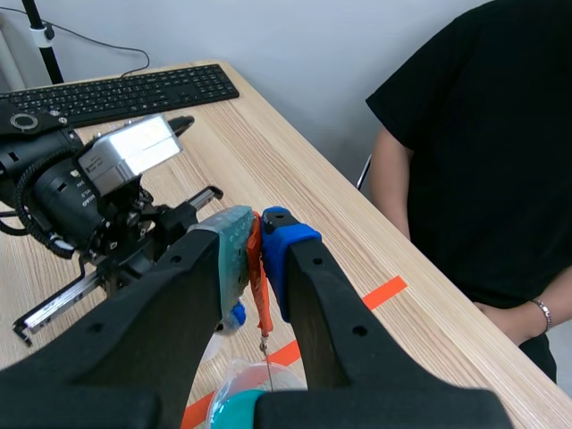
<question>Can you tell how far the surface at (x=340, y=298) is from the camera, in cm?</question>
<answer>7.5 centimetres</answer>
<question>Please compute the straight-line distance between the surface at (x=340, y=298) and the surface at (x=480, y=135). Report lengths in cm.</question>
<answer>60.7 centimetres</answer>
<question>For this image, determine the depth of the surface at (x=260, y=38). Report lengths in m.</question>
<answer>0.794 metres</answer>
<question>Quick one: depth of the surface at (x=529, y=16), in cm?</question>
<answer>52.0 centimetres</answer>
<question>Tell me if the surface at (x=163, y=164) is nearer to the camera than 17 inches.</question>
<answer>no</answer>
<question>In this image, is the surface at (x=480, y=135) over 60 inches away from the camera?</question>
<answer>no</answer>
